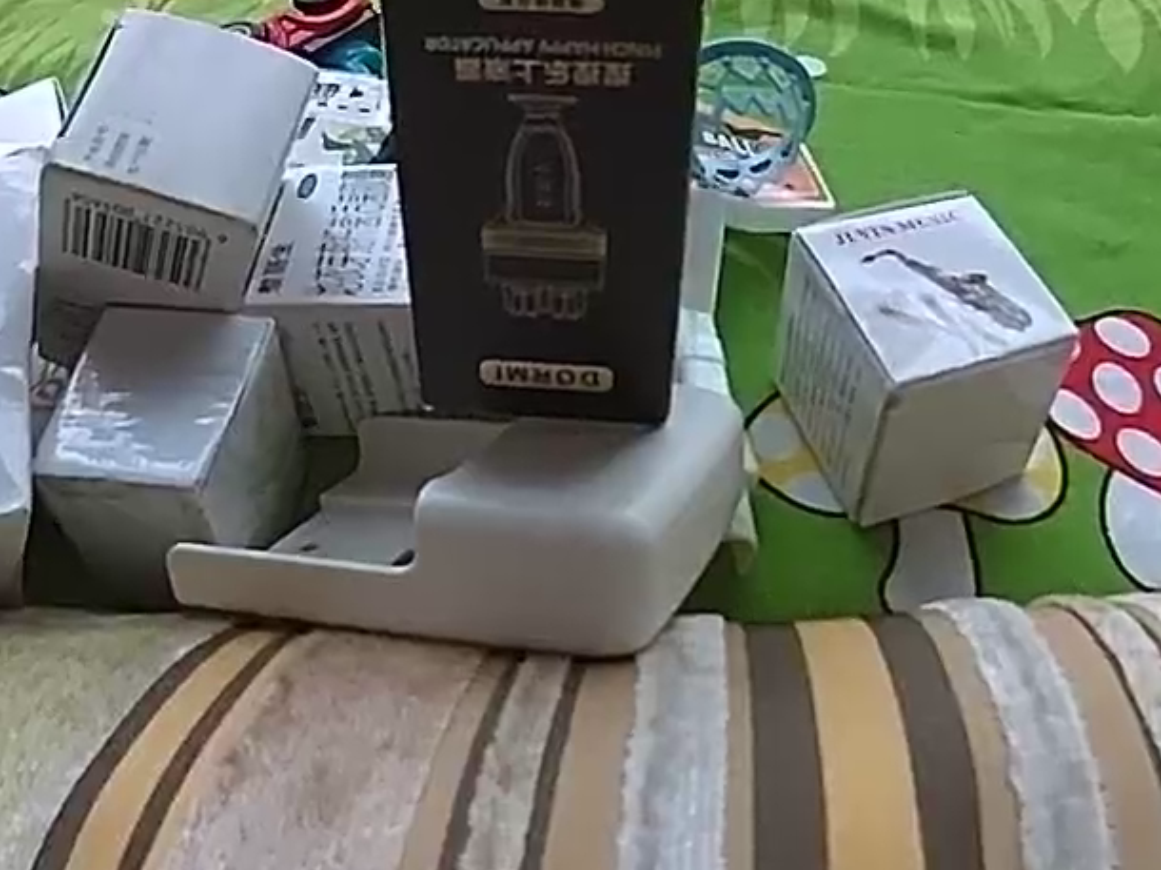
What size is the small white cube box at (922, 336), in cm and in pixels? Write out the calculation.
Actual span ~ 5.7 cm
Opposite edges: (890, 207), (964, 501)
Span in pixels = sqrt((964 - 890)**2 + (501 - 207)**2) = 303 px
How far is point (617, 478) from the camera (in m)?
0.16
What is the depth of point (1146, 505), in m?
0.22
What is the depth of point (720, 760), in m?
0.12
